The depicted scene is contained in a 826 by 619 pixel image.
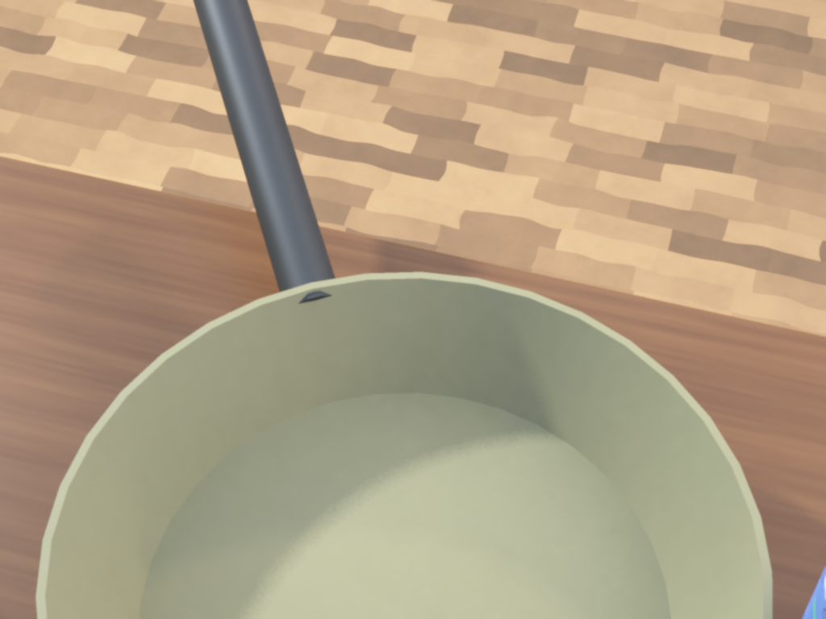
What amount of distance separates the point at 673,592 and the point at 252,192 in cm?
22.1

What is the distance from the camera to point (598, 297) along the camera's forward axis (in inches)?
24.90

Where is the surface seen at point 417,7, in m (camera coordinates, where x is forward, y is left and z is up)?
(1.838, -0.005, 0.358)

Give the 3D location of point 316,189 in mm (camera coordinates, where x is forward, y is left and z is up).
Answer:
(1663, 103, 129)

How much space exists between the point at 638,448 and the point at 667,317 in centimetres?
8.1

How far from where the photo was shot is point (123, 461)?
54.7 cm

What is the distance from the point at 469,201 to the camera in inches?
65.05

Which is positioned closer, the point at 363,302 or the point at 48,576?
the point at 48,576

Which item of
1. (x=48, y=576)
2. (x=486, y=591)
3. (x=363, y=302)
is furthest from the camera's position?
(x=363, y=302)

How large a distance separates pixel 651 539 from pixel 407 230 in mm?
1085

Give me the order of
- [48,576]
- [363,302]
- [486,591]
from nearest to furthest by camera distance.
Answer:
[48,576] → [486,591] → [363,302]

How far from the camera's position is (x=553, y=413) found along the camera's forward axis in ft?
1.918

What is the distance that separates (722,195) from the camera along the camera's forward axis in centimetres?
165.9

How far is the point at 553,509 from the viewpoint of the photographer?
1.861ft

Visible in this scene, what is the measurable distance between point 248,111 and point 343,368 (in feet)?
0.362

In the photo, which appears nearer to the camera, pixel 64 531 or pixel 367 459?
pixel 64 531

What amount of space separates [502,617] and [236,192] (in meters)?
1.164

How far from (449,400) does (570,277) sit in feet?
3.303

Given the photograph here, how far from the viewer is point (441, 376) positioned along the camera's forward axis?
23.42 inches

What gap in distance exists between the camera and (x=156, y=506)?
55.9cm

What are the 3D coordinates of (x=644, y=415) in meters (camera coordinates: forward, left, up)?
(0.561, -0.084, -0.038)

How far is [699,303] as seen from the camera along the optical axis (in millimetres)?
1570
